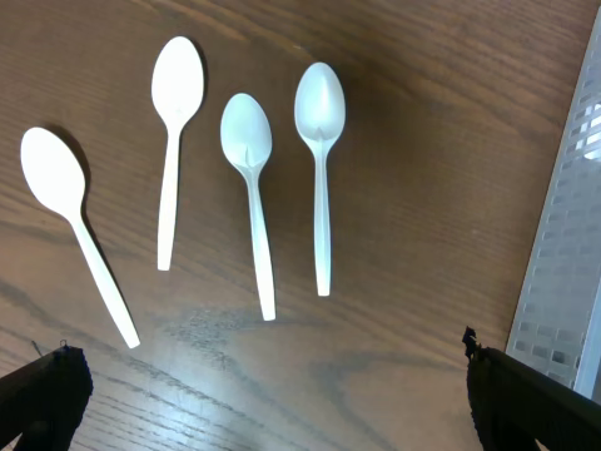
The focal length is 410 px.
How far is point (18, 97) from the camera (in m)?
0.299
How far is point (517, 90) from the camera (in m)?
0.316
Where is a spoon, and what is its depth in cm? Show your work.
Pixel: (51, 168)
Opposite edges: (31, 129), (138, 343)
Size in pixels = sqrt((138 - 31)**2 + (343 - 129)**2) = 239 px
Real size ~ 16.9 cm
Distance = focal length * real size / size in pixels = 410 * 16.9 / 239 = 29.0 cm
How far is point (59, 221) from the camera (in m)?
0.291
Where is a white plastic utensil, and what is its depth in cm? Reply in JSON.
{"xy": [177, 85], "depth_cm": 29.7}
